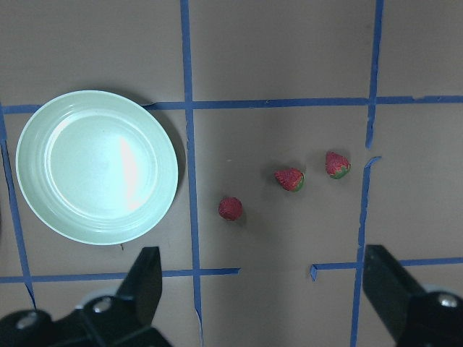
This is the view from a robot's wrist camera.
Please tell me the depth of the strawberry at (x=290, y=178) as seen from the camera. Measure in cm. Return JSON.
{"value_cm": 43.3}
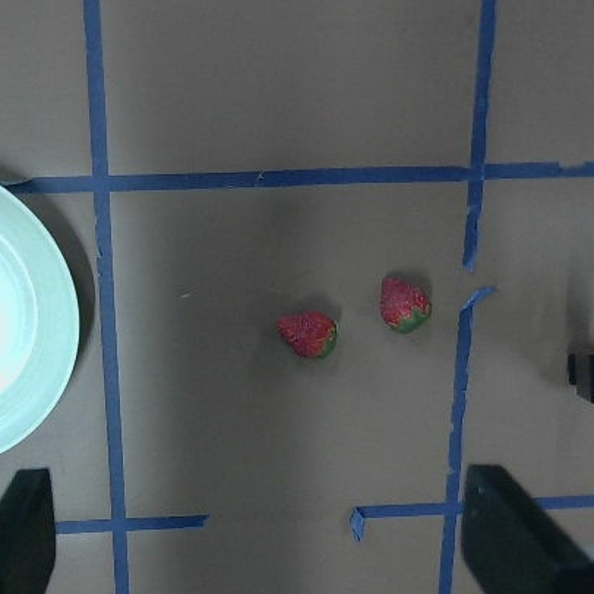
Please tell me the depth of the strawberry at (x=307, y=331) as seen from the camera. Measure in cm. Return JSON.
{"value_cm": 42.9}
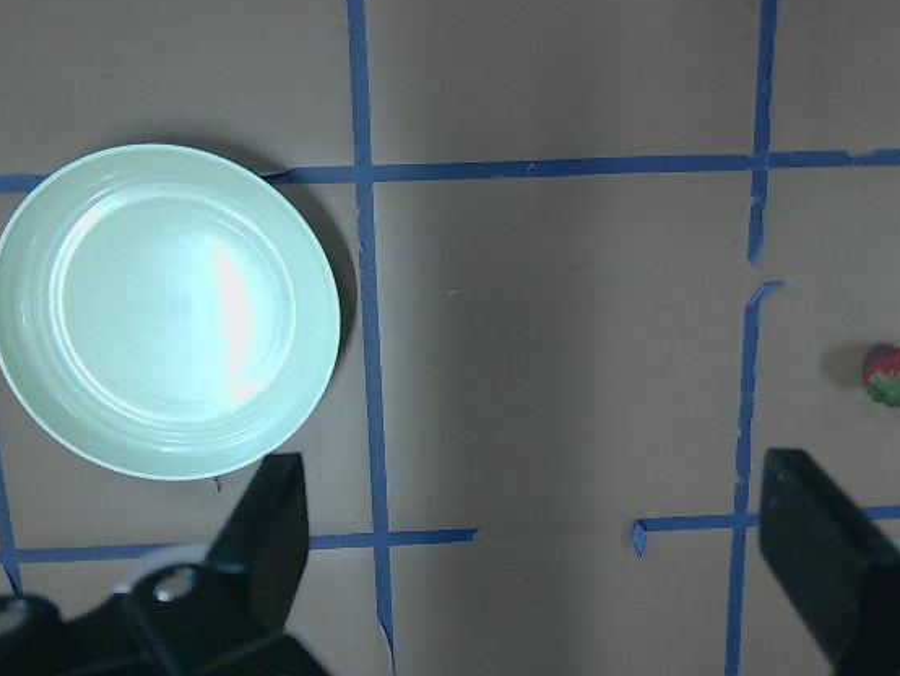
Please tell me the depth of the strawberry at (x=892, y=377) as seen from the camera. Measure in cm. Return JSON.
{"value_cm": 46.3}
